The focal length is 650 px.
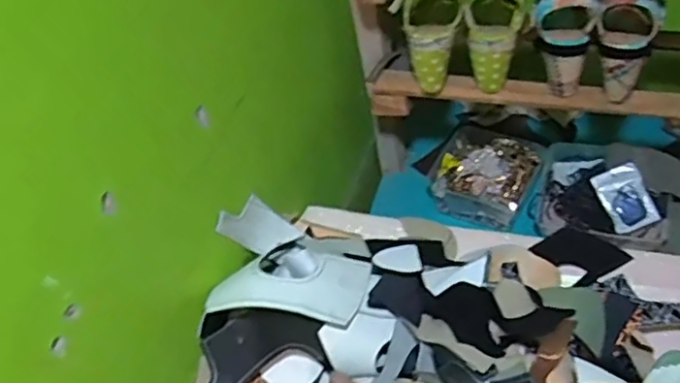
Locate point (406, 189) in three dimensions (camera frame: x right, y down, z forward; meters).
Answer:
(0.122, -0.003, 1.162)

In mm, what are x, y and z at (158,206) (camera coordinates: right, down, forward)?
(-162, 15, 632)

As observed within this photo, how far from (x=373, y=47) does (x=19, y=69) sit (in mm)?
587

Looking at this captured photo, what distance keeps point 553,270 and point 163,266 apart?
423 mm

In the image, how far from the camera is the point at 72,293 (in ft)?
1.755

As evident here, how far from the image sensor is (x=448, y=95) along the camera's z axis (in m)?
0.910

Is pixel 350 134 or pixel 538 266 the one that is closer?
pixel 538 266

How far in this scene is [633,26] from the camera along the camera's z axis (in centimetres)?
89.5

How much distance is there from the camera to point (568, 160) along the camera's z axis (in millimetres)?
1033

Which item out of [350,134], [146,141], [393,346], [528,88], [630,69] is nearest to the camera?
[146,141]

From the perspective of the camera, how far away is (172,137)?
25.54 inches

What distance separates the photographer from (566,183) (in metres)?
1.035

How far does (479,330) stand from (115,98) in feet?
1.321

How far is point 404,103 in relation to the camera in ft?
3.137

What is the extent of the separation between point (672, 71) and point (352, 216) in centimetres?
57.2

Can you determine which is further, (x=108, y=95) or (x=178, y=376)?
(x=178, y=376)

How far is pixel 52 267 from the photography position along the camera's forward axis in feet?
1.676

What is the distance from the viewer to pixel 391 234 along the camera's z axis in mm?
874

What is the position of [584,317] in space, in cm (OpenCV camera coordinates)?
(26.8, 13.9, 68.0)

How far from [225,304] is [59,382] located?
17.1 cm

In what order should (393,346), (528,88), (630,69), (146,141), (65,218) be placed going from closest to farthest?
1. (65,218)
2. (146,141)
3. (393,346)
4. (630,69)
5. (528,88)

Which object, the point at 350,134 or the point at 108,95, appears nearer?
the point at 108,95

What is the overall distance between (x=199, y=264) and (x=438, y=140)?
64.4 cm
